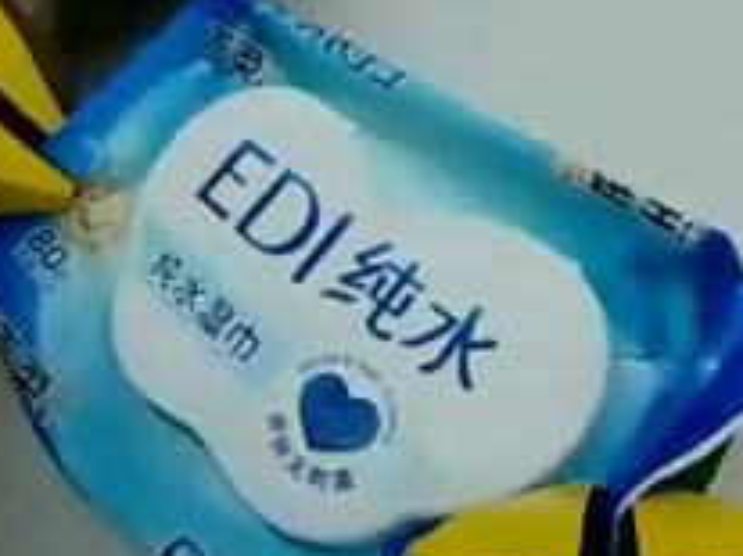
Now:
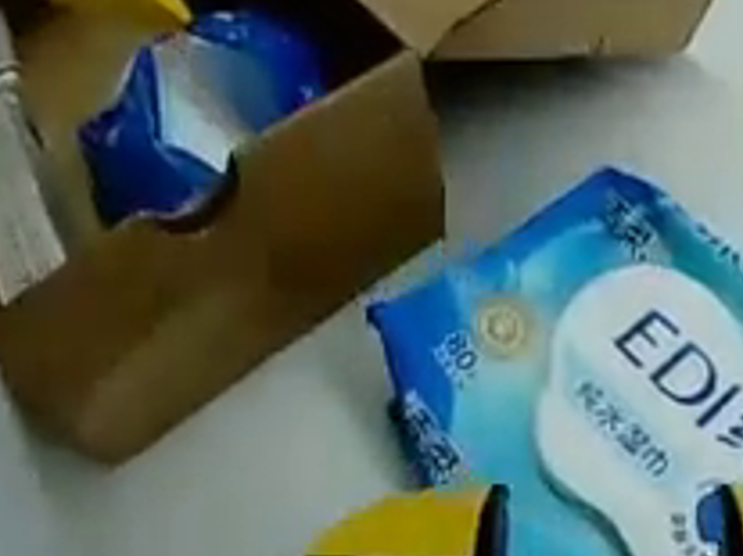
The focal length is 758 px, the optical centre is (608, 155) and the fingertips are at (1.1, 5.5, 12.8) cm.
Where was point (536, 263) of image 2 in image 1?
[128, 128]
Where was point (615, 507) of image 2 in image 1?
[200, 413]
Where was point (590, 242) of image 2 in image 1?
[194, 85]
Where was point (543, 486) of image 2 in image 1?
[134, 398]
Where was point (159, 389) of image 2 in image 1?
out of view
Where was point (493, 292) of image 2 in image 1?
[83, 176]
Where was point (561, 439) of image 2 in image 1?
[137, 332]
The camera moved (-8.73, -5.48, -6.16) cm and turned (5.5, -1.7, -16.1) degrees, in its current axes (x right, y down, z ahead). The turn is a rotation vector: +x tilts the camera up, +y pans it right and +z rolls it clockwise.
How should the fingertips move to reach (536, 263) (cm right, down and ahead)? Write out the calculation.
Match in image 1: (128, 128)
Lens distortion: too large to triangulate
Depth by eye: about 22.5 cm
Right of the camera = (x - centre x) * depth / focal length = (536 - 608) * 22.5 / 758 = -2.1 cm
Down from the camera = (y - centre y) * depth / focal length = (263 - 155) * 22.5 / 758 = 3.2 cm
From the fingertips = (right, down, depth) - fingertips = (-2.1, 3.2, 22.5) - (1.1, 5.5, 12.8) = (-3.2, -2.3, 9.7) cm
Between the fingers? no
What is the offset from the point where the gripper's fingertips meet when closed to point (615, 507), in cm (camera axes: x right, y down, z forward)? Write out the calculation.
Match in image 1: (200, 413)
Lens distortion: too large to triangulate
Depth by eye: about 18.2 cm
Right of the camera: about 0.2 cm
Down from the camera: about 9.2 cm
From the fingertips = (right, down, depth) - fingertips = (0.2, 9.2, 18.2) - (1.1, 5.5, 12.8) = (-0.9, 3.7, 5.4) cm
Between the fingers? no
